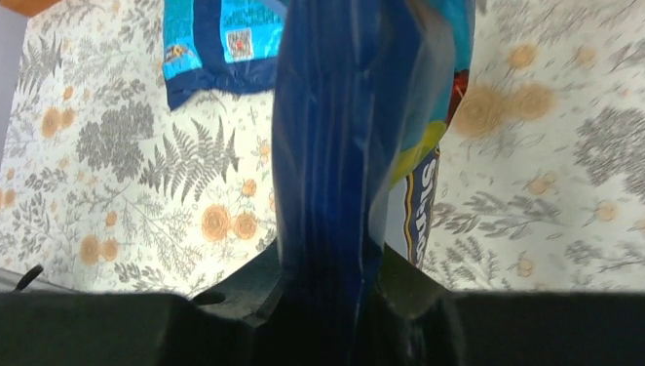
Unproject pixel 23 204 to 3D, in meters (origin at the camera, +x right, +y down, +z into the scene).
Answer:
(-0.452, 0.032, 0.644)

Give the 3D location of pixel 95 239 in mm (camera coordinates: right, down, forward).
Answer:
(-295, 73, 555)

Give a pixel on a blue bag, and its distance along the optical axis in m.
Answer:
[345,125], 0.071 m

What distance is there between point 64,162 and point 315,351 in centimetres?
63.8

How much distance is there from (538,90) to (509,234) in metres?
0.116

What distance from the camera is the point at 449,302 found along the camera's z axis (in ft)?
0.110

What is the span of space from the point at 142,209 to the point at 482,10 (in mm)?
433

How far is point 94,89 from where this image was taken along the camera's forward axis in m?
0.593

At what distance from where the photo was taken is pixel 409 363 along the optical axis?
48 millimetres

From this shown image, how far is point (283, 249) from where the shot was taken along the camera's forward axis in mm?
87

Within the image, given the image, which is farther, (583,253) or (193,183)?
(193,183)

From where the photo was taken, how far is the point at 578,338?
3.1cm

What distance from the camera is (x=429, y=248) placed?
353mm

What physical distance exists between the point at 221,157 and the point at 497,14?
12.16 inches

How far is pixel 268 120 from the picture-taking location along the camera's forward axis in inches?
17.50

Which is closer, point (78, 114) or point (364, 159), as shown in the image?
point (364, 159)

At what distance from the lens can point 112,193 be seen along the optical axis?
0.550m

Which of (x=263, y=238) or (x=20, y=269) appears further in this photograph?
(x=20, y=269)
